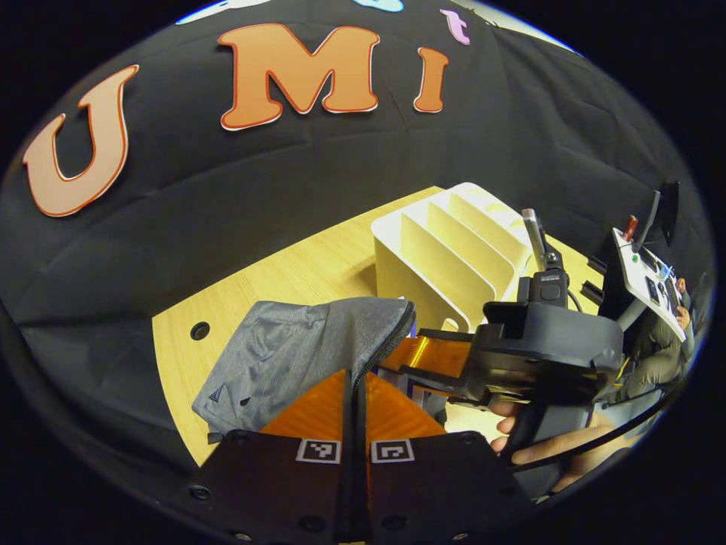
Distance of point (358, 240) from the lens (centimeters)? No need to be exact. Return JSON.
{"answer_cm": 69}
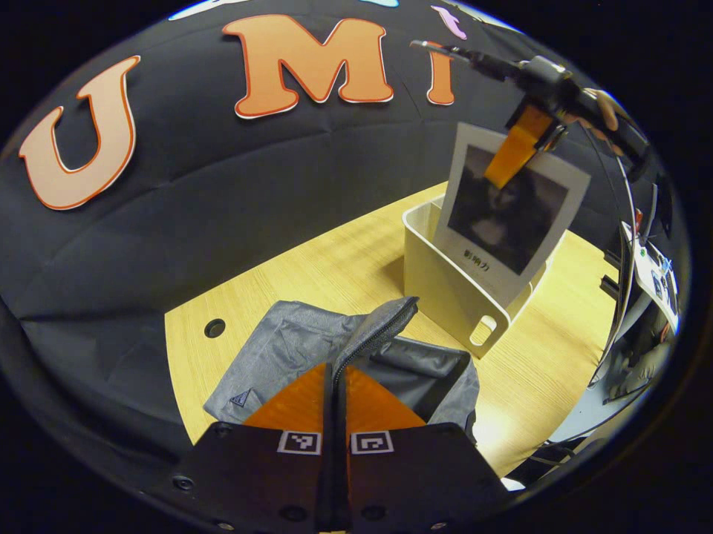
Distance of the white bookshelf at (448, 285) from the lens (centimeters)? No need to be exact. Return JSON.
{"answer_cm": 35}
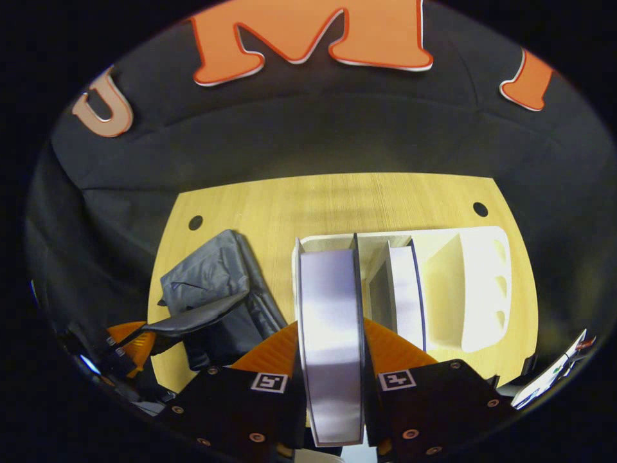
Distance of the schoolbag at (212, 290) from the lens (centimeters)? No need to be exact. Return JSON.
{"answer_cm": 39}
